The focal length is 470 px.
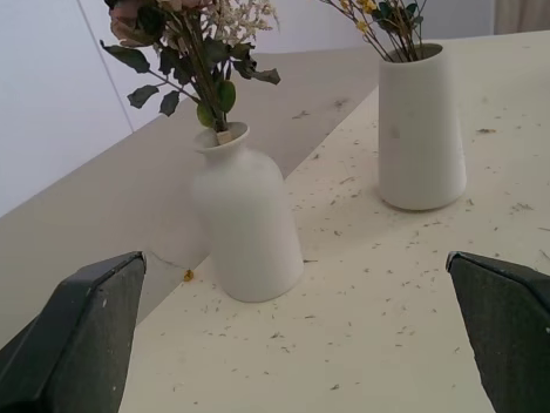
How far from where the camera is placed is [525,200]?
1.355ft

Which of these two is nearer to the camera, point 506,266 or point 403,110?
point 506,266

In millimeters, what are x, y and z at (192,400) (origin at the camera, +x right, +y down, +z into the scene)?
(-56, 132, 304)

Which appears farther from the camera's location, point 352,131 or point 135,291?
point 352,131

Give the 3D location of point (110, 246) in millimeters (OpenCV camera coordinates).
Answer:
(-182, 45, 501)

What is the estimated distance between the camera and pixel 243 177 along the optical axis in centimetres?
34.7

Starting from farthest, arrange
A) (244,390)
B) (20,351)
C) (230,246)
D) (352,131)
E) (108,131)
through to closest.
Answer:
(108,131) → (352,131) → (230,246) → (244,390) → (20,351)

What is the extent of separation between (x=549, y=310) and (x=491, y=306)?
1.7 centimetres

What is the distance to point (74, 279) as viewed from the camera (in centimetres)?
7.9

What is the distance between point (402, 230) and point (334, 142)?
0.213 meters

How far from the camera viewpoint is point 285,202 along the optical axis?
1.232 feet

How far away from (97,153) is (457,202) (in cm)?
61.7

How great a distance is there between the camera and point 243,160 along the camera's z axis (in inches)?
13.81

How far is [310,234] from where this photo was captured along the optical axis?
1.440 feet

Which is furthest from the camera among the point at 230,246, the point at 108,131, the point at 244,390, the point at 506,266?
the point at 108,131

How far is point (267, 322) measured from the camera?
0.355 m

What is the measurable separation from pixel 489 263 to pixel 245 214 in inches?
10.48

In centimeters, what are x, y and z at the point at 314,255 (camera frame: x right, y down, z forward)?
(3.5, 4.4, 41.2)

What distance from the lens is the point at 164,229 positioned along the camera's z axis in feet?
1.663

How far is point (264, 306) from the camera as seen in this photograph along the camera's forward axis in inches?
14.54

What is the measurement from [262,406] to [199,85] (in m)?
0.224

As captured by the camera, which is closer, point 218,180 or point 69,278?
point 69,278

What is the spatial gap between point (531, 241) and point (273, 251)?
20.1 centimetres
